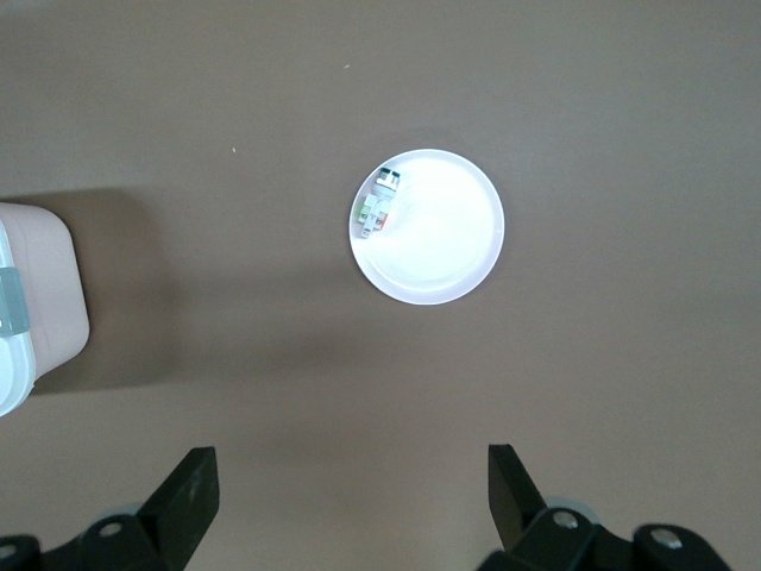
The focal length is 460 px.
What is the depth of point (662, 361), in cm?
58.3
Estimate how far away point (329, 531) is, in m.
0.629
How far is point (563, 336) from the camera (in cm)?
58.1
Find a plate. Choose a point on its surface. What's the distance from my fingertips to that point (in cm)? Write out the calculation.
Where the fingertips would meet: pixel (352, 455), depth: about 16.4 cm
Plate: pixel (436, 246), depth: about 56.6 cm
Ahead = object depth - fingertip depth = 56.6 - 16.4 = 40.2 cm
Right of the fingertips: about 7.7 cm
Down from the fingertips: about -11.0 cm
Straight-line distance = sqrt(ahead^2 + right^2 + down^2) = sqrt(40.2^2 + 7.7^2 + (-11.0)^2) = 42.4 cm
